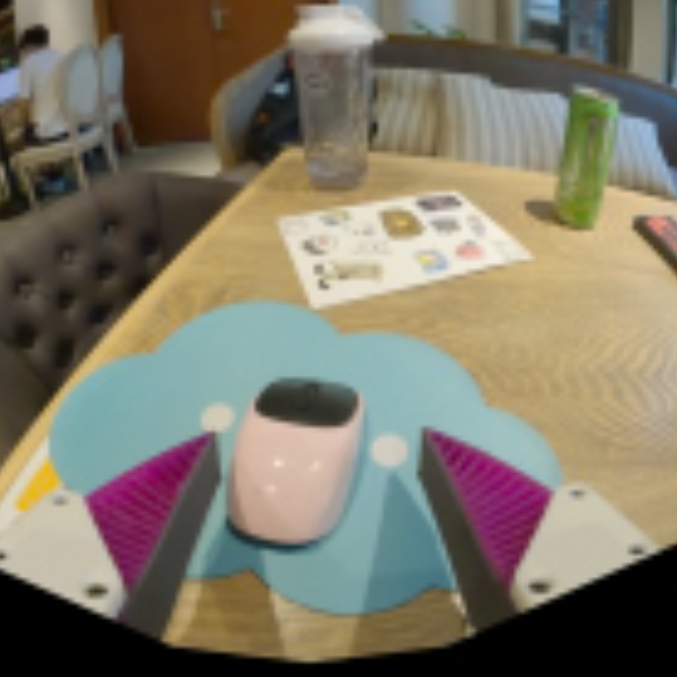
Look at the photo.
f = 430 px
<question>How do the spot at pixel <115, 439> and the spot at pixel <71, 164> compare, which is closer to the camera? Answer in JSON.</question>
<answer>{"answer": "spot at pixel <115, 439>"}</answer>
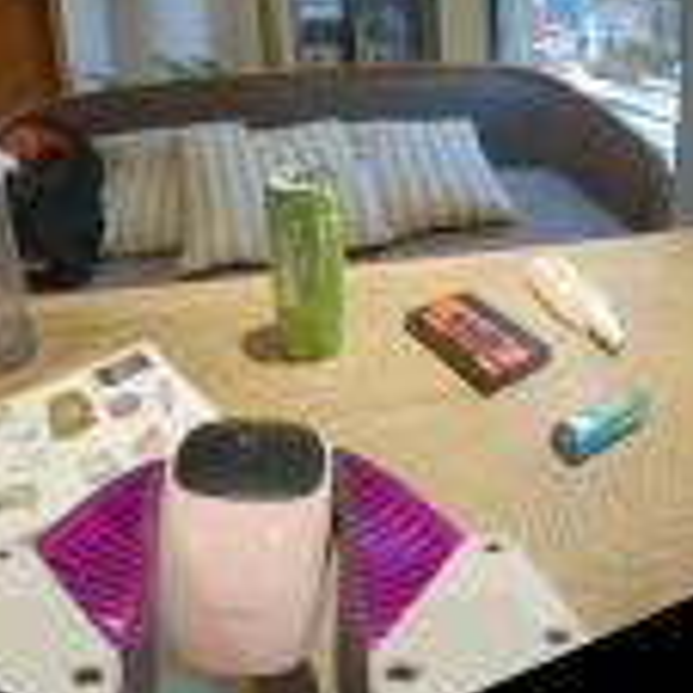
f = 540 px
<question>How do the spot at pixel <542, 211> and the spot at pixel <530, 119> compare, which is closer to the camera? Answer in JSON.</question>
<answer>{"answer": "spot at pixel <542, 211>"}</answer>
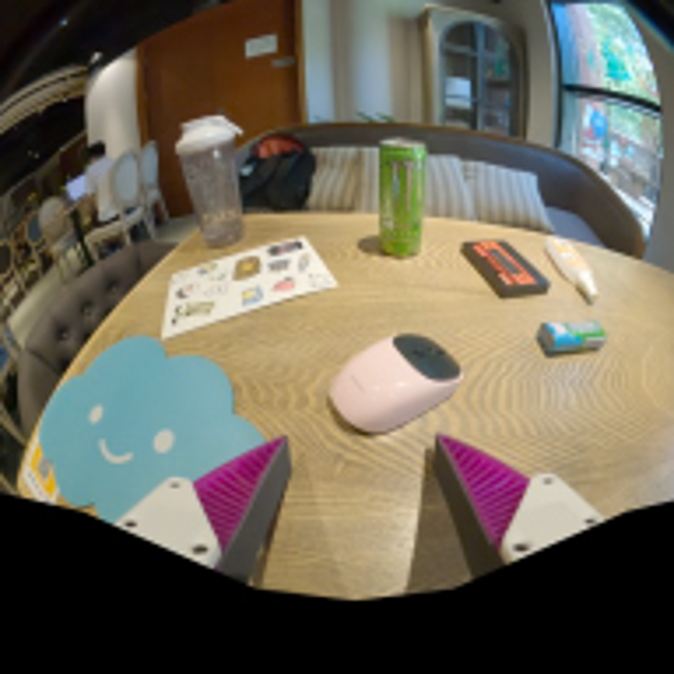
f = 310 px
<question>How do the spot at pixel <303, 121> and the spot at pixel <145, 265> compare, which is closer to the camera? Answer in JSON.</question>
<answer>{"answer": "spot at pixel <145, 265>"}</answer>
